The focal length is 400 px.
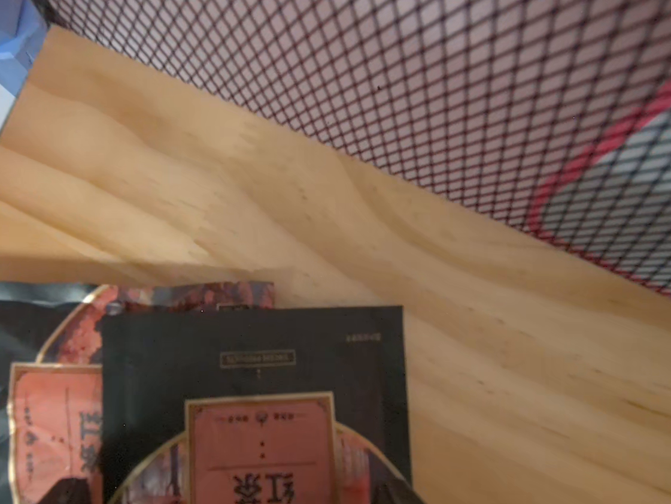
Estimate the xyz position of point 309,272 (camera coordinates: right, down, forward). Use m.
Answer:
(-0.008, 0.006, 0.115)

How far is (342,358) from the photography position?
0.108 meters

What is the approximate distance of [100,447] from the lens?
0.090 metres

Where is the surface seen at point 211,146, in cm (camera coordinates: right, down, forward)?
(-3.7, -2.9, 11.4)

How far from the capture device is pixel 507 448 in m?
0.120

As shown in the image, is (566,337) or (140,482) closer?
(140,482)

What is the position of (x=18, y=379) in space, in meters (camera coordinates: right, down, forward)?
(-0.082, 0.031, 0.087)

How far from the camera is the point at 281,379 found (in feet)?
0.334

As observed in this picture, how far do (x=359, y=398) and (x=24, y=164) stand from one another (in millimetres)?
114

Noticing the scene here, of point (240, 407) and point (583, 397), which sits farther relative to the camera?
point (583, 397)

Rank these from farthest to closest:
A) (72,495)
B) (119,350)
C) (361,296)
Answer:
(361,296), (119,350), (72,495)

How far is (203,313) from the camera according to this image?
0.100m

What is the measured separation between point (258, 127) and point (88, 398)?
8.4 cm

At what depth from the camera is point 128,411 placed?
0.298ft

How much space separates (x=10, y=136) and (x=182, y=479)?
0.340 feet

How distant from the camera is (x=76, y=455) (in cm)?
8.9

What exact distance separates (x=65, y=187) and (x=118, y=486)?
78mm

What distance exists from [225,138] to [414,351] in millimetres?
78

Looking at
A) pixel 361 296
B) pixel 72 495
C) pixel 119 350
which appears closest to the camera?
pixel 72 495

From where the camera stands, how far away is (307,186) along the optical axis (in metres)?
0.118

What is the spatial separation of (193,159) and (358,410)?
79 mm

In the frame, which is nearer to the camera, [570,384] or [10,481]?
[10,481]

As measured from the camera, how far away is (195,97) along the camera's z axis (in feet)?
0.377
